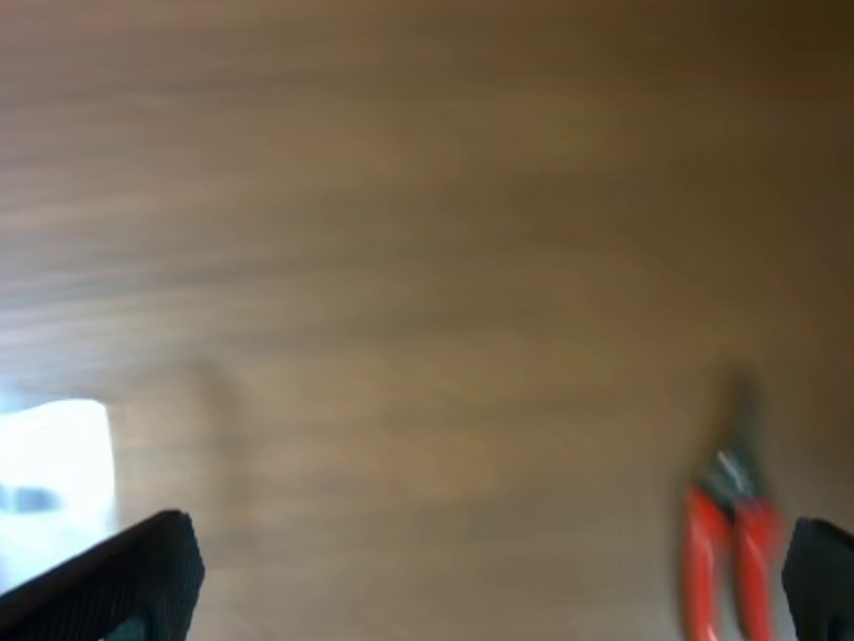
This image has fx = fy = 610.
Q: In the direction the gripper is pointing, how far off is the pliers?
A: 216mm
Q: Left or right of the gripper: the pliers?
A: Right
